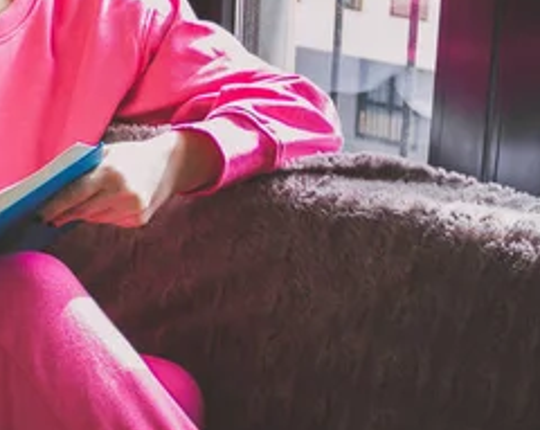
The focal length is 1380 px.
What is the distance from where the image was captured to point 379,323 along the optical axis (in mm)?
1385

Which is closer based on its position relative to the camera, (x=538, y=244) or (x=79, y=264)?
(x=538, y=244)

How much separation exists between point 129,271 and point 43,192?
37cm

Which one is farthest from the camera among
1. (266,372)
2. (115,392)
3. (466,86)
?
(466,86)

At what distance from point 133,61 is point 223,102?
0.13m

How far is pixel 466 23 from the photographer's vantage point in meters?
1.75

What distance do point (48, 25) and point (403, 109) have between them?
661 millimetres

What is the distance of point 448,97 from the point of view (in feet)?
5.89

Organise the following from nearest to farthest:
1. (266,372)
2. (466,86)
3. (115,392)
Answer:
(115,392)
(266,372)
(466,86)

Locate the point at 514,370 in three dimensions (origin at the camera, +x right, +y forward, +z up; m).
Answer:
(0.23, 1.28, -0.14)

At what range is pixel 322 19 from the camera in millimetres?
2133

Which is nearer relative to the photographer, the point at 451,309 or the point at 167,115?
the point at 451,309

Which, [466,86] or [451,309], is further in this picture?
[466,86]

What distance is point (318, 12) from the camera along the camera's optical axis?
2.13 metres

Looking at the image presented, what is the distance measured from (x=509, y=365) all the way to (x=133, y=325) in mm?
480

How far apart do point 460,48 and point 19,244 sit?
2.18 feet

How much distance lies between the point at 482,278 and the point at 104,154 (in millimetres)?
383

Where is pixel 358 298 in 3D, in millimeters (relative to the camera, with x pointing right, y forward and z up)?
(90, 1407, -85)

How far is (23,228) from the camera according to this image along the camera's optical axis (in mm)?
1360

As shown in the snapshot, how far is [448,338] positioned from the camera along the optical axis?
133 centimetres

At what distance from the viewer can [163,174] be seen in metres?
1.42

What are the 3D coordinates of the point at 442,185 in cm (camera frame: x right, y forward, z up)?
(19, 151, 3)

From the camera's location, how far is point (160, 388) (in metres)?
1.25
